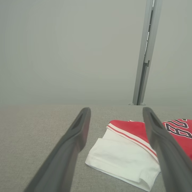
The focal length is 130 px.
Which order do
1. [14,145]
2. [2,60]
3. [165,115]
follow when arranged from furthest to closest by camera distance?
[2,60] > [165,115] > [14,145]

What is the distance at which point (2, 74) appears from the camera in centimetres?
75.4

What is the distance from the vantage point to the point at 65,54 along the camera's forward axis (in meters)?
0.70

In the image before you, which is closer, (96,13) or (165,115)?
(165,115)

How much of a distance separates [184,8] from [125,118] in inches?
24.76

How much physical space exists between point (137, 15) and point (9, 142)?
2.251ft

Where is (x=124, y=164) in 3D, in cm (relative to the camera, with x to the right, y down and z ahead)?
(5.0, 12.3, 22.4)

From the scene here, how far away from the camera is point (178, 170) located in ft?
0.17

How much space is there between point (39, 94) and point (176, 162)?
814mm

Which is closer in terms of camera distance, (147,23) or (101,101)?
(147,23)

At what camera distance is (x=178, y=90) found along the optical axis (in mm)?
738

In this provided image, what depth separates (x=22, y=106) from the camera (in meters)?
0.48

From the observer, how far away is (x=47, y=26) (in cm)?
65.7

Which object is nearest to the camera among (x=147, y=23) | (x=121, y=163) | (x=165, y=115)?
(x=121, y=163)

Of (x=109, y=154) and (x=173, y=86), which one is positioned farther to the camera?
(x=173, y=86)

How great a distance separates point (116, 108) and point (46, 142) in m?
0.25

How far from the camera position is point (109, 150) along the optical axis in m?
0.25

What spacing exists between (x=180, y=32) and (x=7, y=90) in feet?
3.17

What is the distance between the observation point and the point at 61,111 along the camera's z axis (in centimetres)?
43.2

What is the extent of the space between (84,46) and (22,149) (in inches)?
21.30

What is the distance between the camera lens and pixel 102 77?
73.5 centimetres

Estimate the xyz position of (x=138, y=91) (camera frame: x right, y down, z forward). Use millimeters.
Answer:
(260, -27, 772)

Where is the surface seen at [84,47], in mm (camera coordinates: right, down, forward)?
(-52, -241, 682)
